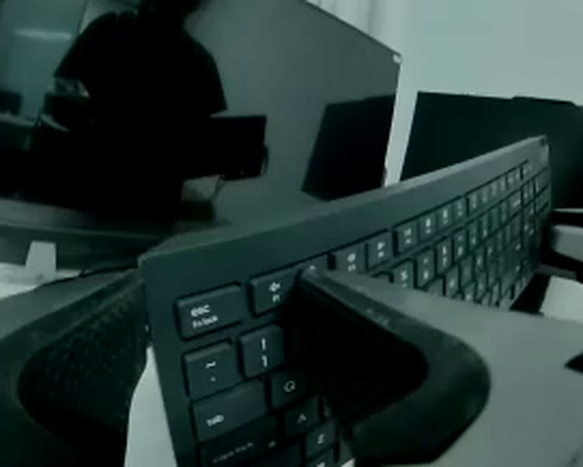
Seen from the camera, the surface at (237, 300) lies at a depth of 0.10 meters.
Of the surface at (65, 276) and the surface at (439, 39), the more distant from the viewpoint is the surface at (439, 39).
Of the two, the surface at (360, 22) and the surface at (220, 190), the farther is the surface at (360, 22).
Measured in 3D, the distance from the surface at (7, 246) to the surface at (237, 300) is 0.41 meters.
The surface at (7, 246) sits 0.33 meters from the camera.
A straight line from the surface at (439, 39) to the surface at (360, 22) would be 0.31 meters long.
